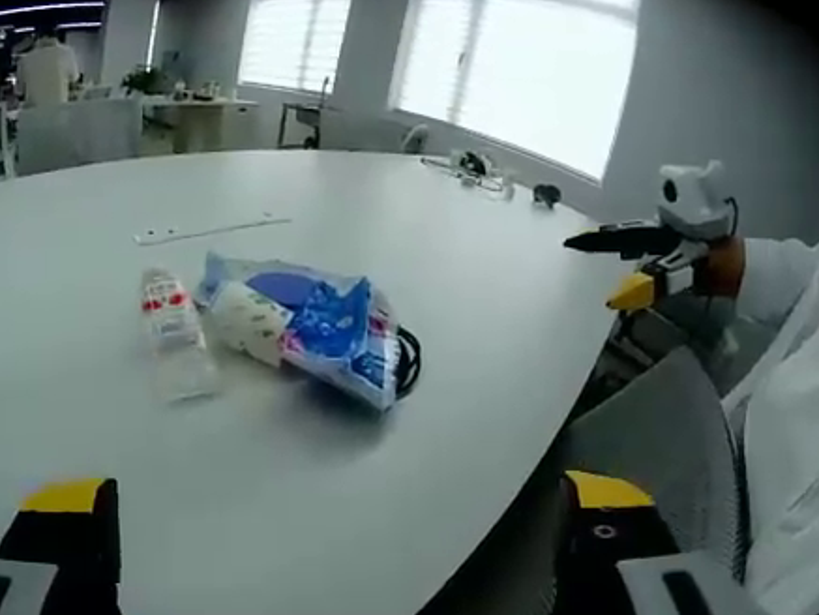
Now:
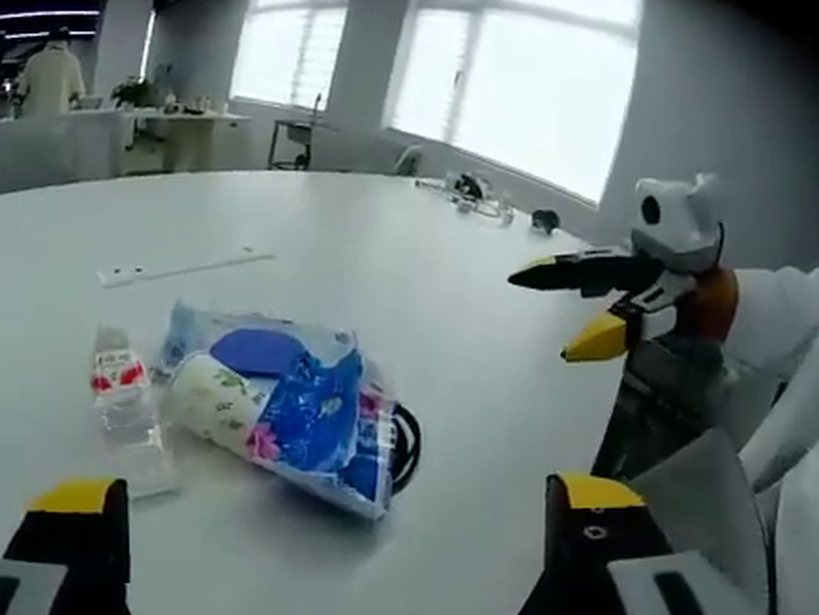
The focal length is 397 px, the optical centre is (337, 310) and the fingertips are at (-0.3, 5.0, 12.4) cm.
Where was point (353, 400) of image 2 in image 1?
[363, 316]
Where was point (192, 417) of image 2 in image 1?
[229, 332]
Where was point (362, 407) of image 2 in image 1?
[371, 326]
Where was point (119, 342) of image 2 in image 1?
[163, 278]
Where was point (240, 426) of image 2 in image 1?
[271, 334]
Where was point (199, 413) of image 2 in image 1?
[236, 327]
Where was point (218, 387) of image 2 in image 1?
[252, 304]
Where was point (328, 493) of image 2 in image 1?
[342, 380]
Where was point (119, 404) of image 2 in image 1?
[169, 317]
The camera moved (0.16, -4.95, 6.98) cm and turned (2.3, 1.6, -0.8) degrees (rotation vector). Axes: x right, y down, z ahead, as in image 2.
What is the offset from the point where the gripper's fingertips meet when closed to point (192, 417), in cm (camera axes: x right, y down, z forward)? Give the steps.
In image 1: (229, 332)
Lens distortion: too large to triangulate
Depth by eye ≈ 27.6 cm
Right of the camera ≈ -10.9 cm
Down from the camera ≈ 8.1 cm
Offset = (right, down, depth) − fingertips = (-10.9, 8.1, 27.6) − (-0.3, 5.0, 12.4) = (-10.6, 3.1, 15.2) cm
Between the fingers? no
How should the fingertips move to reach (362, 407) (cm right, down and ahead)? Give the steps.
In image 1: (371, 326)
Lens distortion: small
Without the rotation = (371, 326) rotated by (-2.3, -1.6, 0.8) degrees = (360, 342)
Parallax in y = 342 − 407 = -65 px
Pixels from centre = 342 − 310 = 32 px
Depth = (focal length × move down − pixels from centre × move ahead) ÷ parallax = (397 × (-4.95) − 32 × 6.98) ÷ (-65) = (-1965.15 − 223.36) ÷ (-65) = -2188.51 ÷ (-65) = 33.7 cm
Right of the camera ≈ 2.2 cm
Down from the camera ≈ 8.5 cm
Offset = (right, down, depth) − fingertips = (2.2, 8.5, 33.7) − (-0.3, 5.0, 12.4) = (2.5, 3.5, 21.3) cm
Between the fingers? no
